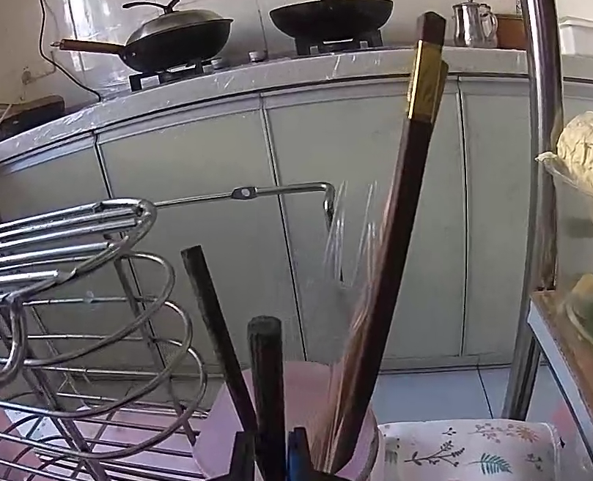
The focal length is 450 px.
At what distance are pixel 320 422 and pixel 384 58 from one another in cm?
81.7

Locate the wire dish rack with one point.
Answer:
(42,362)

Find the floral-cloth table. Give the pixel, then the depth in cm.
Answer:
[467, 471], 26.5 cm

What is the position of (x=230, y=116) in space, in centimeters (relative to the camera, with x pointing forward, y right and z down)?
(91.1, -13.2, -26.1)

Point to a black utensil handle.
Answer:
[267, 398]

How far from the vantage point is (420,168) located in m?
0.12

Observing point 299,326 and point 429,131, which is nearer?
point 429,131

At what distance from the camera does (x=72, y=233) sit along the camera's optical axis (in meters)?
0.13

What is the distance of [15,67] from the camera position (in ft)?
4.74

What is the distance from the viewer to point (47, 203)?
1.02 metres

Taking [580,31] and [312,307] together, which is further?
[312,307]

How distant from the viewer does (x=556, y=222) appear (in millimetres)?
430

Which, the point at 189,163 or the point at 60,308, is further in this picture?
the point at 60,308

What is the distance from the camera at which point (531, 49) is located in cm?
39.0

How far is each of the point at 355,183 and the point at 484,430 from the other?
68.5 centimetres

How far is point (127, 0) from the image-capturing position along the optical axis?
1.34 metres

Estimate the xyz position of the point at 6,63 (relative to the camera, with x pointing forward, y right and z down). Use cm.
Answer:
(143.7, -111.1, -77.3)

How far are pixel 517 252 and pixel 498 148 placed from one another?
24.4 cm

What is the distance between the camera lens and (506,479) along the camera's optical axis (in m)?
0.25

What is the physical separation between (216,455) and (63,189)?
1.05 meters
